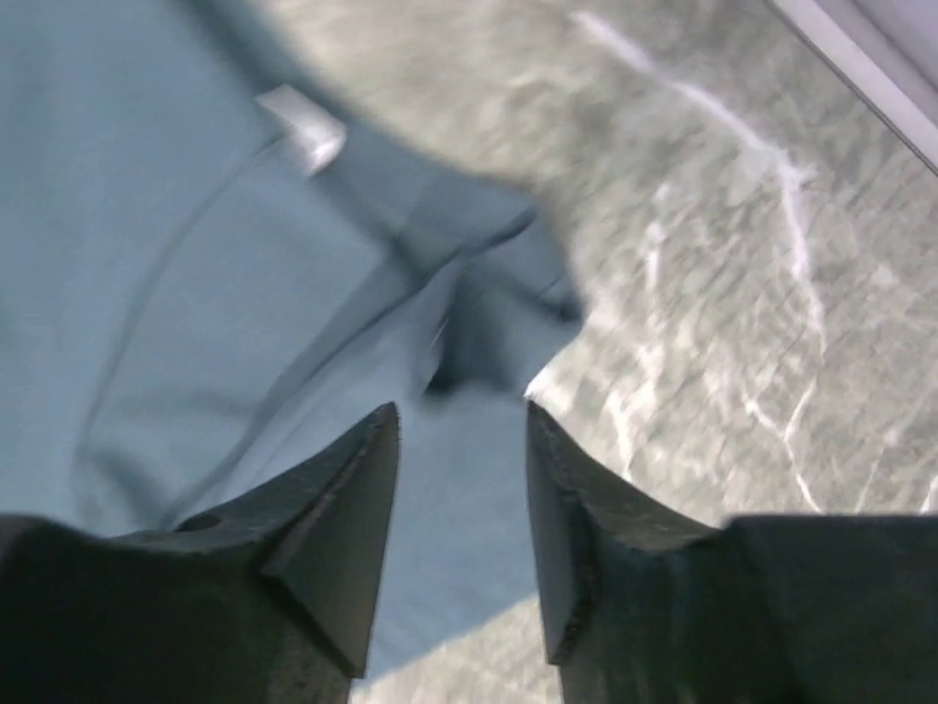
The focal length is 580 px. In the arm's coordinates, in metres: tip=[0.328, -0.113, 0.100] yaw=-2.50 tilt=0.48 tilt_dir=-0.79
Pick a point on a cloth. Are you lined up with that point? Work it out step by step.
Cloth: at (213, 307)
Spot straight below the gripper: (486, 306)
Error right in the image ≈ -0.114 m
Error up in the image ≈ -0.002 m
Image right, in the arm's axes = (cos(yaw), sin(yaw)) = (cos(-2.50), sin(-2.50)) = (-0.801, -0.598)
Image up, in the arm's axes = (-sin(yaw), cos(yaw)) = (0.598, -0.801)
Move = error right × image right + error up × image up = -0.114 × (-0.801, -0.598) + (-0.002) × (0.598, -0.801) = (0.090, 0.070) m
Target = tip + move = (0.328, -0.113) + (0.090, 0.070) = (0.418, -0.043) m
Length of the move = √(0.090² + 0.070²) = 0.114 m
Lined up (within 0.02 m)? 0.114 ≥ 0.02, so no
